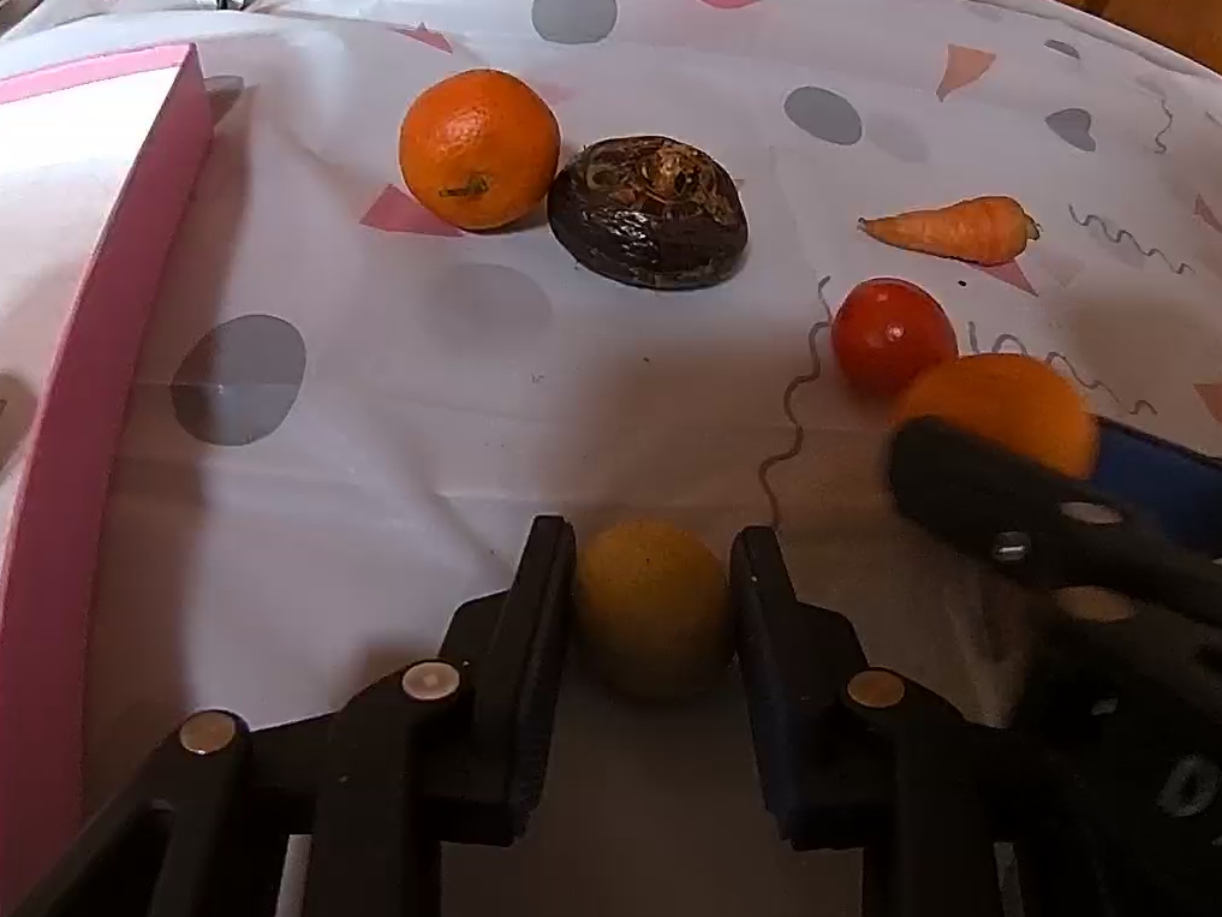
Left/right direction to push the dark round fruit at (644, 208) to the red tomato at (892, 332): right.
from the camera's view, the red tomato at (892, 332) is, relative to the orange at (477, 137), on the right.
Measured against the dark round fruit at (644, 208), the carrot falls to the right in the image.
Vertical direction in the photo, the red tomato at (892, 332) to the orange at (477, 137): up.
